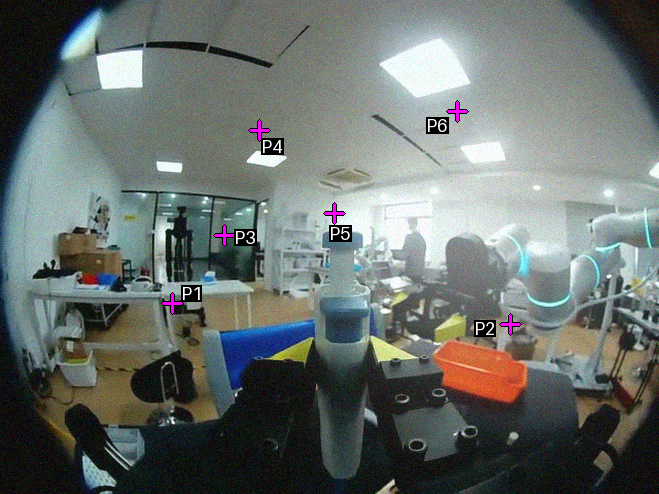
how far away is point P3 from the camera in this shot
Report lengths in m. 5.18 m
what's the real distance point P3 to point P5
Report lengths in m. 2.97 m
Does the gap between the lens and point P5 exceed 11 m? no
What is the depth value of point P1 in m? 2.35 m
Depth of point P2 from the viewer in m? 1.37 m
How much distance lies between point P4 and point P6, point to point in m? 2.42 m
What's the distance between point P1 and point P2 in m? 3.90 m
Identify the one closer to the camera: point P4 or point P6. point P6
